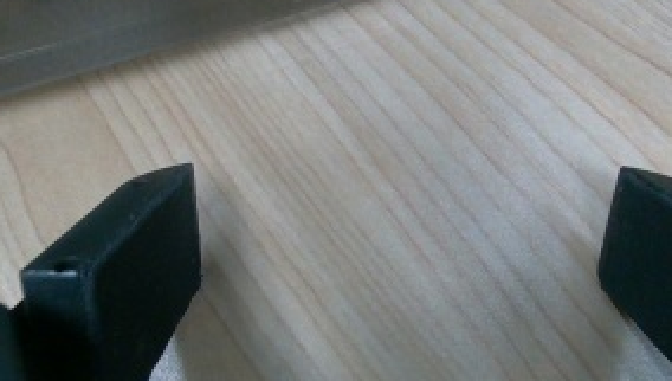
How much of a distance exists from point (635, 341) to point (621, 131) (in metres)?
0.047

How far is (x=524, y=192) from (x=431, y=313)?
0.033m

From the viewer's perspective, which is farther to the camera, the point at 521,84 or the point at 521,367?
the point at 521,84

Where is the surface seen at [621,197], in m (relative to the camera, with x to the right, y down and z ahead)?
(0.047, 0.001, 0.083)

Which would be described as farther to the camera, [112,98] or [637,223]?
[112,98]

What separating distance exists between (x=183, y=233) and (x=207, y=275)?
2.3cm

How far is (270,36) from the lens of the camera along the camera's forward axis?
129mm

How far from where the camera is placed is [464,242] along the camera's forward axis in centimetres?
10.4

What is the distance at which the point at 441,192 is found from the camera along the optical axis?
4.30 inches

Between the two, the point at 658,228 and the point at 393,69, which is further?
the point at 393,69

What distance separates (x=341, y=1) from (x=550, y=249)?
0.081 metres

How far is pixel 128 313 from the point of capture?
0.221ft

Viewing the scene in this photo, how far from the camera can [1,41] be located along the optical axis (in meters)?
0.118

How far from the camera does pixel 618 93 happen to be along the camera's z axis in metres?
0.119

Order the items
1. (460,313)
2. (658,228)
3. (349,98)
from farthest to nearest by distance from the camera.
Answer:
(349,98)
(460,313)
(658,228)

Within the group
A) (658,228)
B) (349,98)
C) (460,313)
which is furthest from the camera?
(349,98)

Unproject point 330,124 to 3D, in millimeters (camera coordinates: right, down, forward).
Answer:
(-1, -15, 117)

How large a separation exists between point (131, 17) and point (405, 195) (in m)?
0.080

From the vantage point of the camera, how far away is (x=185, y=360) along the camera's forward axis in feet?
0.315

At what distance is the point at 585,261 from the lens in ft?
0.334

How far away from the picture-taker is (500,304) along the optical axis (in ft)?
0.324

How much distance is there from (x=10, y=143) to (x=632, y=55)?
0.149m

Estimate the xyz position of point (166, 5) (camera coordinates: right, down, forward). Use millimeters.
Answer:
(-42, -46, 126)
